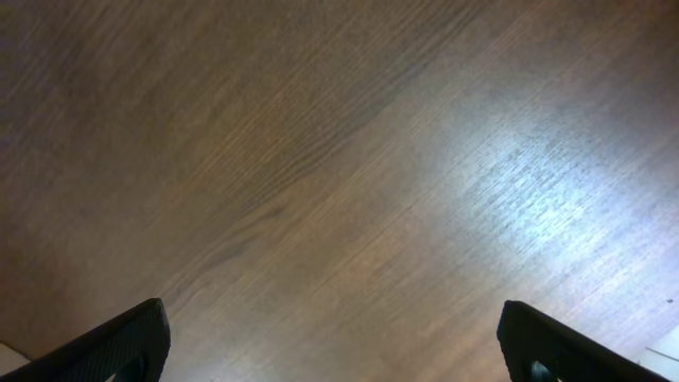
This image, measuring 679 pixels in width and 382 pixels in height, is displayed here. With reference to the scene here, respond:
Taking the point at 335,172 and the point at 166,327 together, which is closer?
the point at 166,327

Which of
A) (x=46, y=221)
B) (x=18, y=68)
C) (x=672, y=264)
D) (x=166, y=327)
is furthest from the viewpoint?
(x=672, y=264)

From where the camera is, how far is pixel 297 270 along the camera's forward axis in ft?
0.986

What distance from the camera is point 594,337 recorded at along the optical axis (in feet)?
1.129

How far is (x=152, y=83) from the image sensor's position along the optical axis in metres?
0.248

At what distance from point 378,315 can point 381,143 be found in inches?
6.34

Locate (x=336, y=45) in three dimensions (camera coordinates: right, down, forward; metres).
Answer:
(0.000, -0.104, 0.247)

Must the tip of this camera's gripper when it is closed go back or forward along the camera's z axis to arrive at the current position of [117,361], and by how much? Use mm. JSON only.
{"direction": "back", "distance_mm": 22}

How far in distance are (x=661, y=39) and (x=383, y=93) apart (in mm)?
215

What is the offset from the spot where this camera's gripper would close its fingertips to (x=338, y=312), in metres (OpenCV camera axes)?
(0.003, 0.078, 0.221)

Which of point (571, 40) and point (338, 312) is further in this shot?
point (338, 312)

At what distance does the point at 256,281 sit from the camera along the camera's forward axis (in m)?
0.301

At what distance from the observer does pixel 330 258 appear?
0.980 feet

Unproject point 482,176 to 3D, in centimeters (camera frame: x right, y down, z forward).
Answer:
(12.1, -1.1, 28.4)

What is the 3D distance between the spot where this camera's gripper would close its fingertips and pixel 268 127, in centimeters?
19.3

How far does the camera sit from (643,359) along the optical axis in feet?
1.169

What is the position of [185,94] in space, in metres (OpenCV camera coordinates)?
(-0.111, -0.070, 0.251)

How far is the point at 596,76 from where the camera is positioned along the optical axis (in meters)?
0.265

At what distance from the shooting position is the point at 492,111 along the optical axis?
0.268m

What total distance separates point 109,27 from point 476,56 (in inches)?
10.32

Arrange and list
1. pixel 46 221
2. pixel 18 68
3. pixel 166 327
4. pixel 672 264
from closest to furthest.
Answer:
1. pixel 166 327
2. pixel 18 68
3. pixel 46 221
4. pixel 672 264

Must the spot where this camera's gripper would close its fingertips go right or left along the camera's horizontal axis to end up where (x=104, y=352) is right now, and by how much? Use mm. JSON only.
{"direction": "left", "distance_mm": 47}

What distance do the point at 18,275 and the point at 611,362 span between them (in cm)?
39.1

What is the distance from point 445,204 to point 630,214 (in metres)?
0.172

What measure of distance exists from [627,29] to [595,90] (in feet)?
0.152

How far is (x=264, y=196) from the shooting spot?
27.8cm
